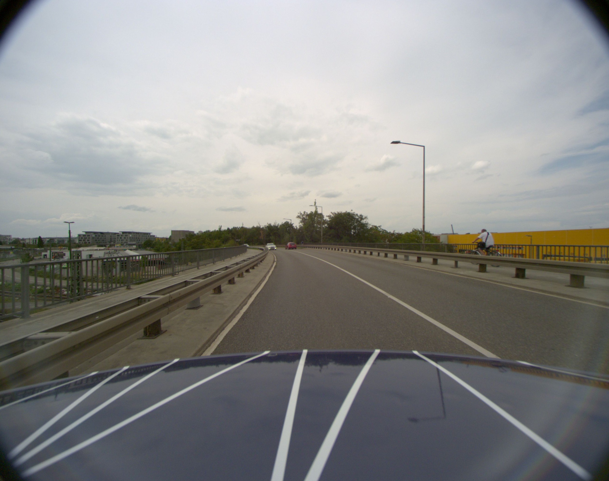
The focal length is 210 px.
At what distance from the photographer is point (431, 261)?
1168cm

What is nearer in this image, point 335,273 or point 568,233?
point 335,273

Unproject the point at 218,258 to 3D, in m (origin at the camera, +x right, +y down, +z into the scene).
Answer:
(-5.79, 1.05, 14.12)

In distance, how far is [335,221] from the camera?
44851mm

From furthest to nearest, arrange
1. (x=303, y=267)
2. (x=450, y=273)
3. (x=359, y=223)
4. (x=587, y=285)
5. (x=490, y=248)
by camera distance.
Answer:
(x=359, y=223), (x=303, y=267), (x=490, y=248), (x=450, y=273), (x=587, y=285)

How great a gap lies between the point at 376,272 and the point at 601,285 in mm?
5887

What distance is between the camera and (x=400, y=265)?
11.2 m

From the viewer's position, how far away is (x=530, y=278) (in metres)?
6.48

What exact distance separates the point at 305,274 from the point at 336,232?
3630cm

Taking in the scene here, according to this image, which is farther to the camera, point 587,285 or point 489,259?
point 489,259

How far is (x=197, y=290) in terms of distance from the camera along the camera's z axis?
4.11m

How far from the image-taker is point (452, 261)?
11.2 meters

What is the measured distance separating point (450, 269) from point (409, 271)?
163 cm

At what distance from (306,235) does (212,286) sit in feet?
165

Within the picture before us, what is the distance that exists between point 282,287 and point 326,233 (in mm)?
44106

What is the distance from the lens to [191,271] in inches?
398

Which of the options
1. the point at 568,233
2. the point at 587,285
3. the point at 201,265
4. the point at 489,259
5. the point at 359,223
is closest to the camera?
the point at 587,285

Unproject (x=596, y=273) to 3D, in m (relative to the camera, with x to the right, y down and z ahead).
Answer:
(6.47, 0.69, 4.76)

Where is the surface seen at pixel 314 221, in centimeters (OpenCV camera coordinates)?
(198, -504, 5154)

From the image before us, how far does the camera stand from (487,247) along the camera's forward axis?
9421 millimetres

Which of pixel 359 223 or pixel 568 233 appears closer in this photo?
pixel 359 223

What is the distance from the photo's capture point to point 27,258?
77.0m

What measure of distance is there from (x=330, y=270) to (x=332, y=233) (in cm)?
3448
